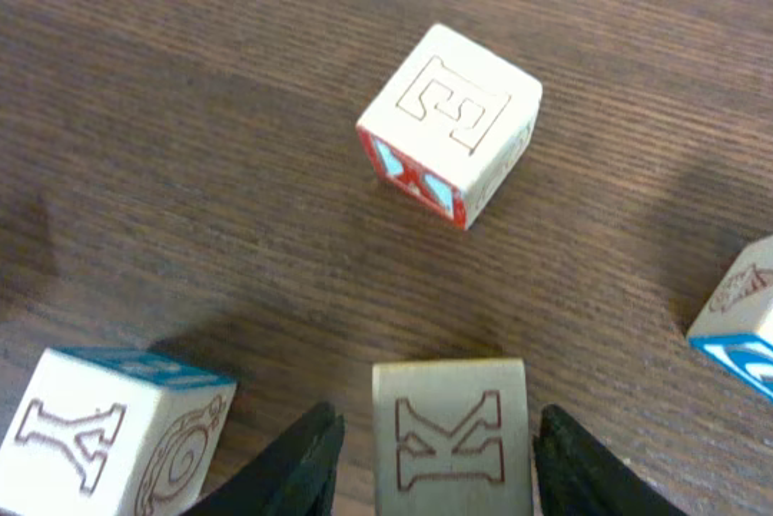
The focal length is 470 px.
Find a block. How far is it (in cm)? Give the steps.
Location: (113, 432)
Endpoints: (17, 410), (205, 475)
Span in pixels = √((205 - 17)² + (475 - 410)²) = 199 px
Physical span ≈ 4.2 cm
Depth = focal length · physical span / span in pixels = 470 · 4.2 / 199 = 9.9 cm
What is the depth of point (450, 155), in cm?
10.2
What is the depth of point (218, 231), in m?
0.133
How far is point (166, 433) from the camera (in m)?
0.096
